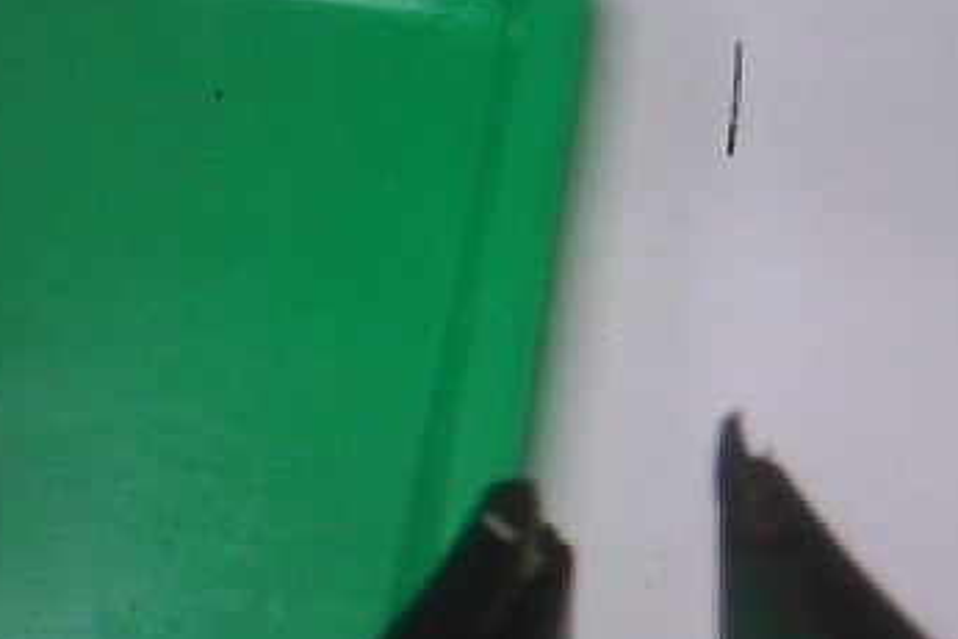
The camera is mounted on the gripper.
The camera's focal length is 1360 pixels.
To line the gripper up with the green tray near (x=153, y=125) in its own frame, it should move 12.5 cm to the left and 3.5 cm down.
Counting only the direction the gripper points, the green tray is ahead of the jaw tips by 24.3 cm.
